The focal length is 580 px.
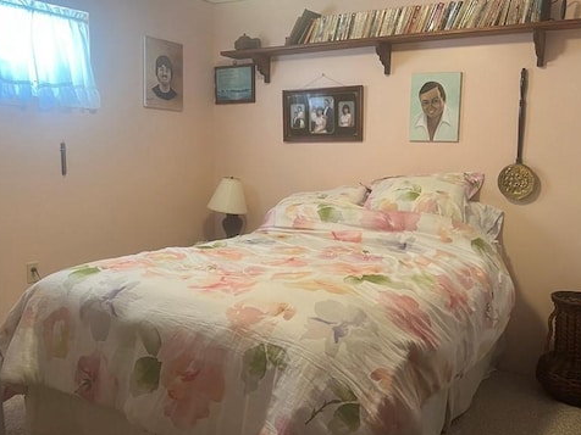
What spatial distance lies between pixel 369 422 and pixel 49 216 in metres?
2.23

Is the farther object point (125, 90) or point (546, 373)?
point (125, 90)

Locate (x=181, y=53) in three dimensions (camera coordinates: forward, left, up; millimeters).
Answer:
(3799, 724, 1093)

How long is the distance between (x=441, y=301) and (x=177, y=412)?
98 cm

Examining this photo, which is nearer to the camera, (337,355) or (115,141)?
(337,355)

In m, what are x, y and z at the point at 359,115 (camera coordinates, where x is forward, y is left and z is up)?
(3.50, -0.42, 0.62)

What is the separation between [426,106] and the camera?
327 cm

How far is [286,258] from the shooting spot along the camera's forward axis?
8.17ft

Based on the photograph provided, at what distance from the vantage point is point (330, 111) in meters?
3.60

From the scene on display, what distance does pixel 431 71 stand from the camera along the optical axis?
3241 millimetres

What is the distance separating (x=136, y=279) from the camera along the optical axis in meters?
2.05

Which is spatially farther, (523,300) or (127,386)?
(523,300)

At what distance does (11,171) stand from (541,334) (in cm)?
287

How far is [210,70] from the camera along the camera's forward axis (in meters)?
4.04

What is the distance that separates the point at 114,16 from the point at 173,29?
1.59 feet

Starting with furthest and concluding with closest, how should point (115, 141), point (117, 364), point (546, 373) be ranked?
1. point (115, 141)
2. point (546, 373)
3. point (117, 364)

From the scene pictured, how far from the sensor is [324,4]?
11.7 ft

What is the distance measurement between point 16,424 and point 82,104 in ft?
5.46

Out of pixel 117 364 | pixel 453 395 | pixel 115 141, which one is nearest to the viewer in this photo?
pixel 117 364

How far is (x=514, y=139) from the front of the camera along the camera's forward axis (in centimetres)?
305

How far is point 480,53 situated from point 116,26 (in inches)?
81.5

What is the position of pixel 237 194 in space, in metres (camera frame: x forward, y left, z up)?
(3.84, 0.35, 0.16)

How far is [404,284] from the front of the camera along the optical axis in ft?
6.87
